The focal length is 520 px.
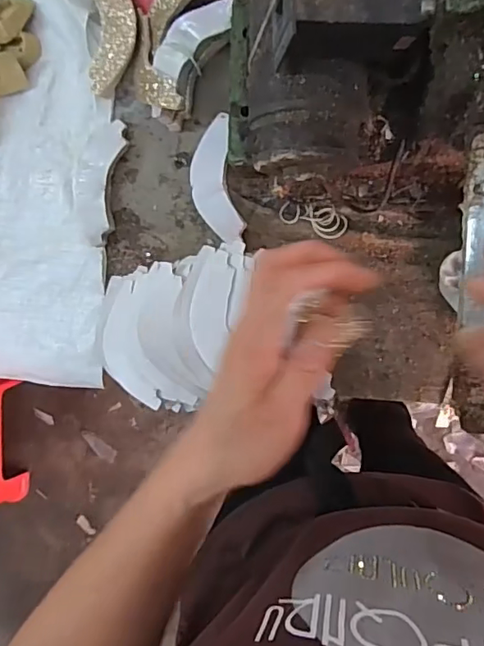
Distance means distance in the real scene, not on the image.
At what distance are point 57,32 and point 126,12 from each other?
0.091 metres

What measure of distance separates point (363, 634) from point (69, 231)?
48.7cm

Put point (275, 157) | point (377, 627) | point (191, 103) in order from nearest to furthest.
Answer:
point (377, 627)
point (275, 157)
point (191, 103)

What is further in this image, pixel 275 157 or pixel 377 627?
pixel 275 157

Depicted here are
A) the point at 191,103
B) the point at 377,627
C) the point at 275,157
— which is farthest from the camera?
the point at 191,103

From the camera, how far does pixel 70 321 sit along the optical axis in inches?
22.91

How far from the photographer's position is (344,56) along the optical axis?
1.226 feet

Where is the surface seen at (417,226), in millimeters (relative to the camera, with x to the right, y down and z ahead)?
(174, -98, 511)

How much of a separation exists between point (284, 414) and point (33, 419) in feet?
4.052

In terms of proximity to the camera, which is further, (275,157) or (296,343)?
(275,157)

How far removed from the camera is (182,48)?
509 mm

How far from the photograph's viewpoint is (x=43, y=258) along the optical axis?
1.920 feet

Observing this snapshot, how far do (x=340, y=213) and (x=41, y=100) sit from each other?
356 millimetres

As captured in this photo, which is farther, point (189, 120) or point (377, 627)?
point (189, 120)

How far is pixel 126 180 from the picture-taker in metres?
0.565

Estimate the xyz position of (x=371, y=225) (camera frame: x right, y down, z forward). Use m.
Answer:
(0.130, -0.100, 0.519)

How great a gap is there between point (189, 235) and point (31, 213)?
188 millimetres

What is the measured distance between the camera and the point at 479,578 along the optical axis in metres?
0.277

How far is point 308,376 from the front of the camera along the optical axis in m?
0.239

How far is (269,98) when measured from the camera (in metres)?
0.375

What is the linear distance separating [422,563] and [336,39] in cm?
34.1

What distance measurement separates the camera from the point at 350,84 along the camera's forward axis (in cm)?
37.1

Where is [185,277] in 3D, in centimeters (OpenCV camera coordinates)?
(-5.3, -4.5, 49.5)
